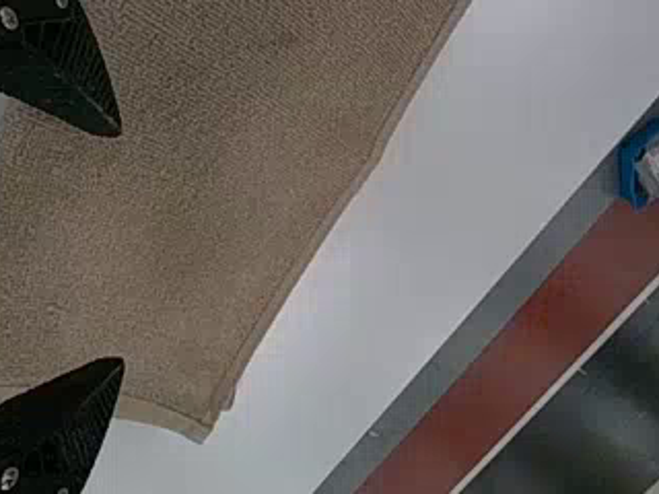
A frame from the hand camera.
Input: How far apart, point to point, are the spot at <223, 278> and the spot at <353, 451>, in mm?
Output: roughly 1930 millimeters
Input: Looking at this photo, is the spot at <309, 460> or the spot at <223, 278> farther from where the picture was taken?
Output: the spot at <309, 460>
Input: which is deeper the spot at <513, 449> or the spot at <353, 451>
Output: the spot at <513, 449>
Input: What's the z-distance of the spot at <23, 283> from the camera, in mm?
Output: roughly 209 millimeters
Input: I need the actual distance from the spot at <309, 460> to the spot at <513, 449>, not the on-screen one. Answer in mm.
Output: roughly 2887 millimeters
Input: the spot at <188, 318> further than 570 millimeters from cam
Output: nope
